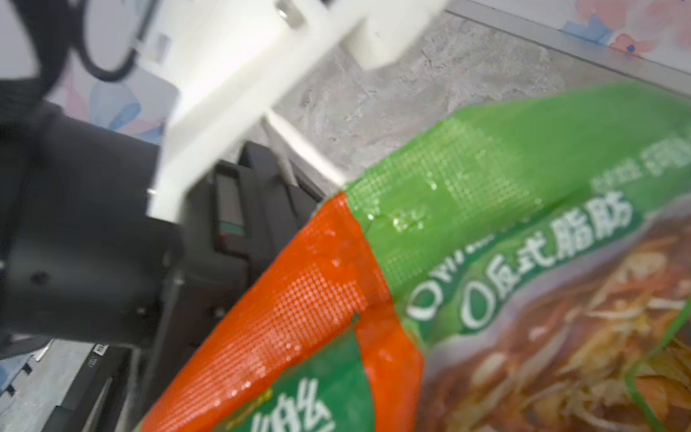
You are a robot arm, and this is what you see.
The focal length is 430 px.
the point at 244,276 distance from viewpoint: 9.5 cm
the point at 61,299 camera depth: 10.2 cm
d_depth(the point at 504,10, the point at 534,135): 46.2 cm
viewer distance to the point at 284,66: 9.8 cm
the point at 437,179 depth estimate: 6.9 cm
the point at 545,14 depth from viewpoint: 49.9 cm
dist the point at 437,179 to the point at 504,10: 54.3 cm
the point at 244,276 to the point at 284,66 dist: 4.4 cm
